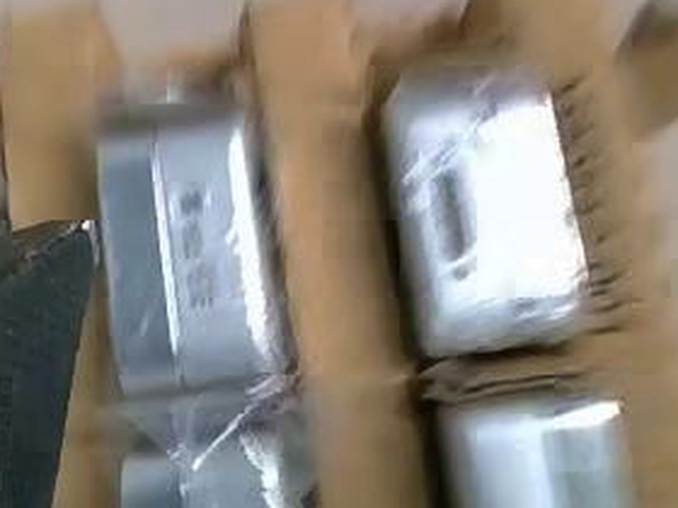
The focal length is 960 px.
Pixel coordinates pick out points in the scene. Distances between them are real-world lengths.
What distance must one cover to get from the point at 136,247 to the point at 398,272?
40 mm

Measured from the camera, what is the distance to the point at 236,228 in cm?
14.7

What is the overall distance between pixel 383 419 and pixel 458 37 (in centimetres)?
7.2

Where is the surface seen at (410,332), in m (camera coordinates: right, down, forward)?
(0.011, 0.012, 0.147)

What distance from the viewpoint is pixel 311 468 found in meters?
0.142

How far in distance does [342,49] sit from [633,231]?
57mm

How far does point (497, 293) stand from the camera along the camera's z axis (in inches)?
5.62

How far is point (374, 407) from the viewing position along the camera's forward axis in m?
0.145

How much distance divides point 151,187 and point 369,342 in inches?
1.63

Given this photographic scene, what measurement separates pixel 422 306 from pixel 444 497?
0.028 metres

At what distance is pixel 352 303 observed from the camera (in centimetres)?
14.8

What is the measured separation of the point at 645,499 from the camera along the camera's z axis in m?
0.143

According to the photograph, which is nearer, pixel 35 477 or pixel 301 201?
pixel 35 477

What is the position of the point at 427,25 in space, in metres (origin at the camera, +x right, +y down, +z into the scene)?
(0.016, -0.043, 0.176)

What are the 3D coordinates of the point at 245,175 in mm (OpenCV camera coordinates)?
(-15, -12, 150)

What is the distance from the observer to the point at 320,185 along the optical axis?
15.4 cm

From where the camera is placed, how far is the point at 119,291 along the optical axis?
14.5 centimetres

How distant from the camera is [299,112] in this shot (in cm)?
15.9

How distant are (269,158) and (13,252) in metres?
0.075

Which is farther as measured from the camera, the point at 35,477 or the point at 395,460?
the point at 395,460
